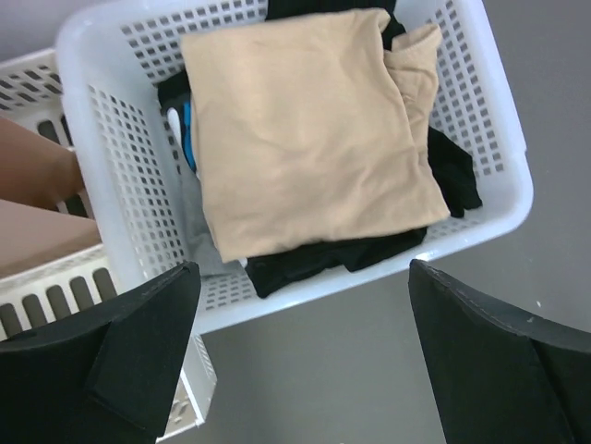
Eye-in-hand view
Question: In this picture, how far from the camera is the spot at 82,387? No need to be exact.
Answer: 3 inches

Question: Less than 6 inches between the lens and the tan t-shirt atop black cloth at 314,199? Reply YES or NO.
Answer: NO

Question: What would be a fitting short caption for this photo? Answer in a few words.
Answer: Gripper above a laundry basket

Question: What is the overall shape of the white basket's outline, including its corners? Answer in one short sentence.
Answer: The basket is roughly rectangular with rounded corners.

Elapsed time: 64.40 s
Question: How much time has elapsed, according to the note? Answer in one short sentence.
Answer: The elapsed time is 64.40 s.

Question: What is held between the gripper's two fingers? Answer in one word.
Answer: Nothing

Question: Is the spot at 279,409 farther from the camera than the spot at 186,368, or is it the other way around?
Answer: The spot at 279,409

